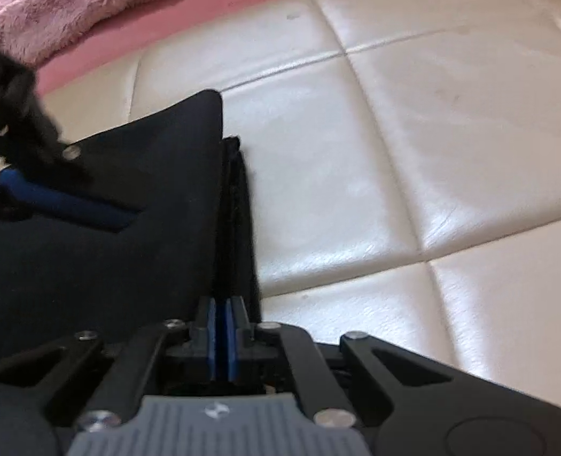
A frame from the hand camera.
Tell me how far into the scene the spot at pixel (242, 70) sits, measured from the camera. No need to be exact.
Answer: Looks like 0.32 m.
nearer the camera? the spot at pixel (50, 241) or the spot at pixel (201, 258)
Answer: The spot at pixel (201, 258) sits closer.
Say whether the spot at pixel (366, 291) sits closer to the lens than the spot at pixel (179, 151) does. True or false?
Answer: true
Distance, the spot at pixel (501, 102) to the pants seen at (94, 256)? No need to be exact.
Answer: Looks like 0.28 m.
The spot at pixel (523, 373) or the spot at pixel (501, 102): which one is farther away from the camera?
Answer: The spot at pixel (501, 102) is the more distant one.
What distance is the pants seen at (94, 256) from the camera at? No need to be exact.
Answer: 0.22 m, roughly.
Distance, the spot at pixel (179, 151) to the spot at pixel (50, 241)? No need to be exact.
Answer: The distance is about 0.11 m.
Quick check: how far is the spot at pixel (242, 70) from the spot at pixel (366, 291)? No need to be exact.
Answer: Somewhere around 0.22 m.
